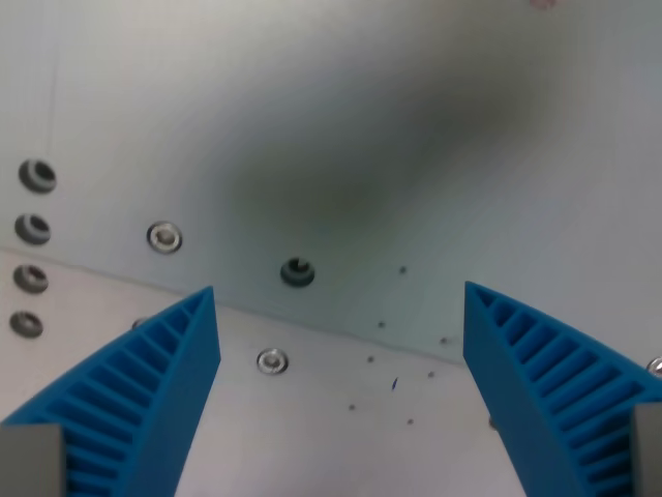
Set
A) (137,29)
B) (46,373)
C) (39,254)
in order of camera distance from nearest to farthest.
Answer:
(137,29) < (39,254) < (46,373)

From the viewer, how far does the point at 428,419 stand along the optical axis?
14.92 inches

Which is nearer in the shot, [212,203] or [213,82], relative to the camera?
[213,82]

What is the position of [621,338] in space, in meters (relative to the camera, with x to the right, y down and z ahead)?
(0.160, 0.042, 0.351)

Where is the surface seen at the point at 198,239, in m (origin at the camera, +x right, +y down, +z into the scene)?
(-0.070, -0.012, 0.326)

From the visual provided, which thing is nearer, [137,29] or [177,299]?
[137,29]

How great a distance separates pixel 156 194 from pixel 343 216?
9.4 centimetres

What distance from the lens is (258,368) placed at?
14.28 inches

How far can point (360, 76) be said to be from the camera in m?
0.288

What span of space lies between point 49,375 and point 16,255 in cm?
7.7

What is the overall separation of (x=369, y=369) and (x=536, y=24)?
19.8cm

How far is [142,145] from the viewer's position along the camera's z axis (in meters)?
0.303

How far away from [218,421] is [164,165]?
16.2 cm

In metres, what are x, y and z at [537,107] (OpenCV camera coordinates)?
(0.095, -0.072, 0.294)

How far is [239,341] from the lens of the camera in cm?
35.4

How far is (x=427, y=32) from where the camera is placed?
0.916 feet

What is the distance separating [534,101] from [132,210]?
0.662 ft

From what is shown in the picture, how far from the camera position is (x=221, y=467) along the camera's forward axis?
0.398 meters

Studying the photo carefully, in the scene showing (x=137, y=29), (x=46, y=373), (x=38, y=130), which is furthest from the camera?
(x=46, y=373)

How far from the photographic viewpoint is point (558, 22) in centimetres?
27.7

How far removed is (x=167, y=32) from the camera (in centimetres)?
28.0

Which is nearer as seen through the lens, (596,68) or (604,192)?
(596,68)

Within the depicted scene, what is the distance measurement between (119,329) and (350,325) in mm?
128
